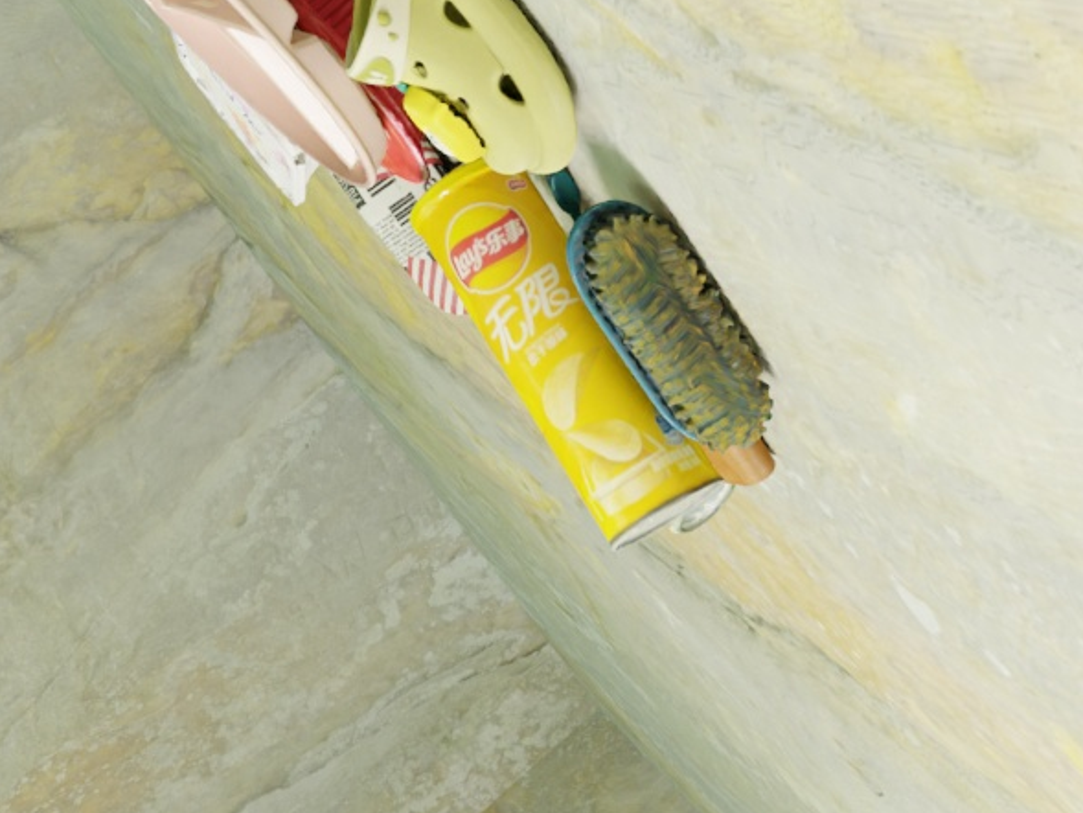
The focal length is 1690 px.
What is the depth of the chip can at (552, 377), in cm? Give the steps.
Edges: (452, 169), (683, 531)
Actual size across the view ≈ 22.8 cm
Size in the image = sqrt((683 - 452)^2 + (531 - 169)^2) = 429 px
Distance = focal length * actual size / size in the image = 1690 * 22.8 / 429 = 89.8 cm
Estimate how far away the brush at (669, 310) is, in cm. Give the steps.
Edges: (593, 204), (747, 445)
Actual size across the view ≈ 14.2 cm
Size in the image = sqrt((747 - 593)^2 + (445 - 204)^2) = 286 px
Distance = focal length * actual size / size in the image = 1690 * 14.2 / 286 = 83.9 cm
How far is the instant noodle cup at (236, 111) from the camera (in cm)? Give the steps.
Edges: (173, 41), (311, 180)
Actual size across the view ≈ 13.3 cm
Size in the image = sqrt((311 - 173)^2 + (180 - 41)^2) = 196 px
Distance = focal length * actual size / size in the image = 1690 * 13.3 / 196 = 114.7 cm
